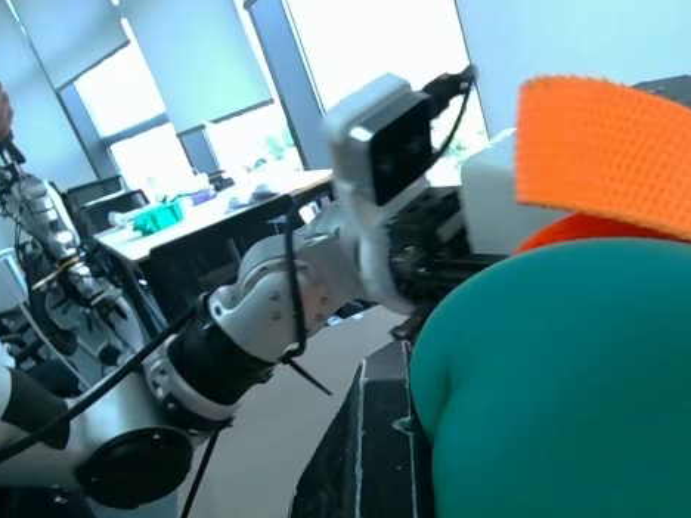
The distance from the camera to pixel [56, 416] is 34 centimeters.
Given pixel [284, 335] and pixel [520, 257], the farther one from the lens is pixel [284, 335].
The camera sees pixel [328, 312] at a depth of 35 centimeters.
